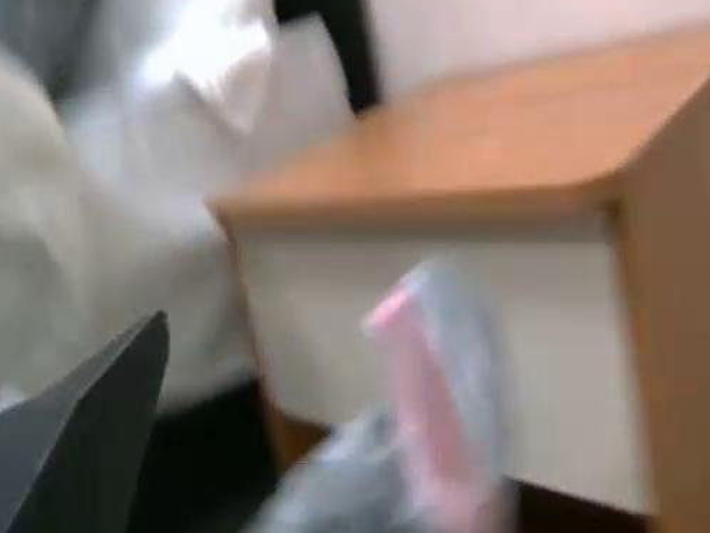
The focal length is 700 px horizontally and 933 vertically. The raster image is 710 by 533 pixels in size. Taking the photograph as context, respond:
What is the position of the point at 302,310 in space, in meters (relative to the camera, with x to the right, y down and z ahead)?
(-0.044, 0.027, 0.599)

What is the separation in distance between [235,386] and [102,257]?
17.1 centimetres

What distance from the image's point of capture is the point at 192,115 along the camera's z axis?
72.0 cm

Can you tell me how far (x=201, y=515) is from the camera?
0.73 m

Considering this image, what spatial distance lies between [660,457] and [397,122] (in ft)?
1.17

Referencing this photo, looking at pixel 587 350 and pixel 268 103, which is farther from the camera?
pixel 268 103

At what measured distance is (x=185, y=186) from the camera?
27.79 inches

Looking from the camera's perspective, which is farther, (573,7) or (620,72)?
(573,7)

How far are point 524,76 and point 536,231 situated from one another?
288mm

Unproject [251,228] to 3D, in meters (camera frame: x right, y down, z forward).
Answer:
(-0.090, -0.026, 0.615)

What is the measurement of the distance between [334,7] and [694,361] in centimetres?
57.7

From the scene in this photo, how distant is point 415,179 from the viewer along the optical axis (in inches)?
18.61

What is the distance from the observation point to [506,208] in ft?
1.28

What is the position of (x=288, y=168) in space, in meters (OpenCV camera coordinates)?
(-0.062, -0.070, 0.653)

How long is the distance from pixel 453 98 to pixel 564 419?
310 mm

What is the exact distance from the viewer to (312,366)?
61.7cm

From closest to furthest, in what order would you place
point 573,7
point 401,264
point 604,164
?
point 604,164 < point 401,264 < point 573,7

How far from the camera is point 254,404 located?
0.75m

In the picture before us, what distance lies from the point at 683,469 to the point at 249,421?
1.503 feet

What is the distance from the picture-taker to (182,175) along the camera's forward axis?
2.316 feet

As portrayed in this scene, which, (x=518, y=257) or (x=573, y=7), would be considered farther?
(x=573, y=7)

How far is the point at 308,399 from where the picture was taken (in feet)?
2.10

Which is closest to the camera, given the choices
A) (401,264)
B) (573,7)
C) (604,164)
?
(604,164)
